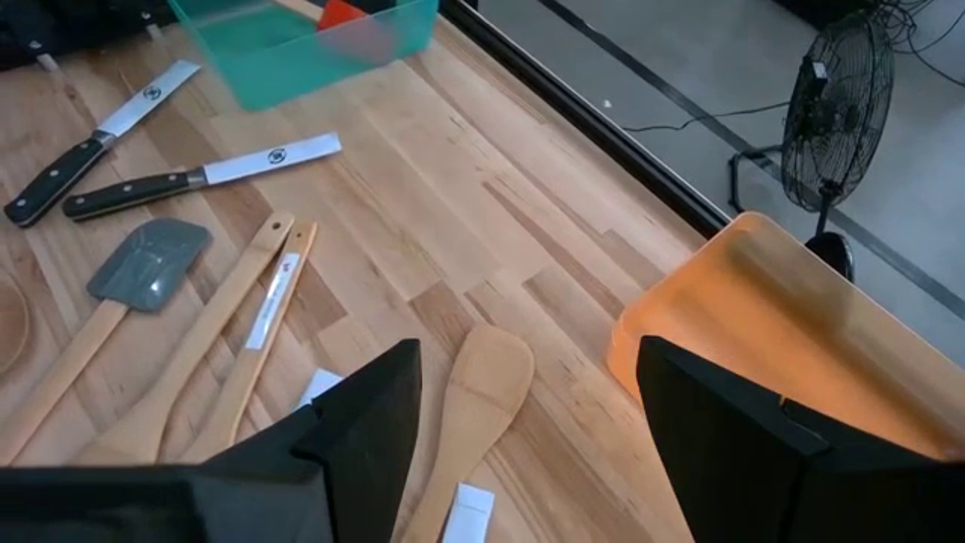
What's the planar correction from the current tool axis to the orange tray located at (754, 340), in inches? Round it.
9 right, 6 down
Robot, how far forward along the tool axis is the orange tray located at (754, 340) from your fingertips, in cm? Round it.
28
